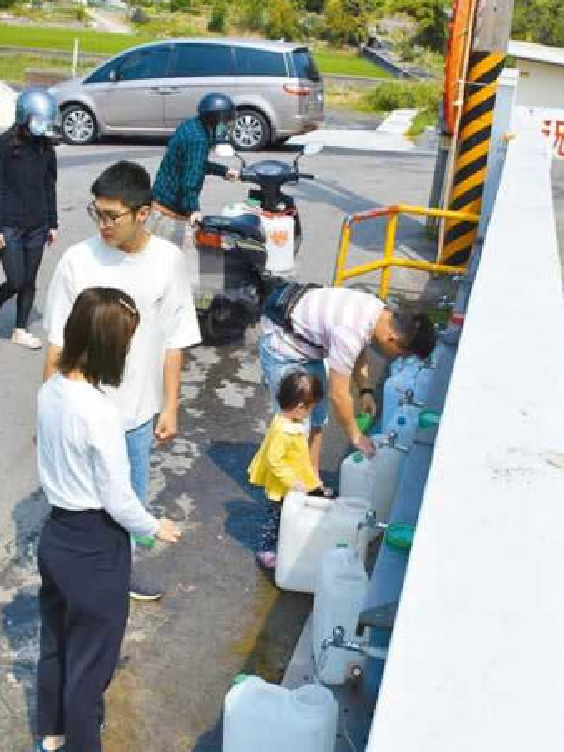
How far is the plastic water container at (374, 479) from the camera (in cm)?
489.5
